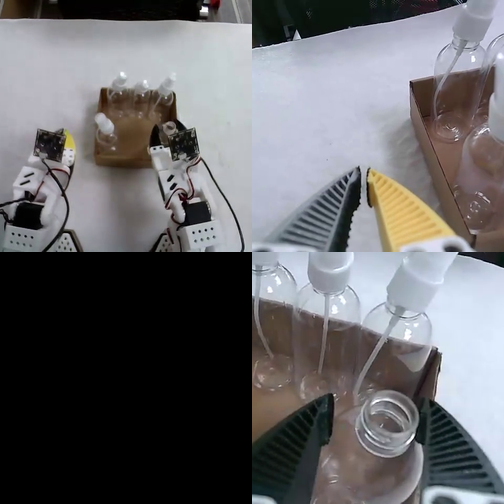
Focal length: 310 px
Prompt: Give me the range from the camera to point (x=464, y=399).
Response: approximately 26 cm

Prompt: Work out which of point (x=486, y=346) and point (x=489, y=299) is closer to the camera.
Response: point (x=486, y=346)

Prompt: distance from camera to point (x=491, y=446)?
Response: approximately 24 cm

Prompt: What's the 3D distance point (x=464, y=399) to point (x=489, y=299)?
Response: approximately 16 cm

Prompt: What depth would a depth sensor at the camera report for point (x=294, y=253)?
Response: approximately 37 cm

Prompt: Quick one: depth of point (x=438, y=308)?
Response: approximately 34 cm

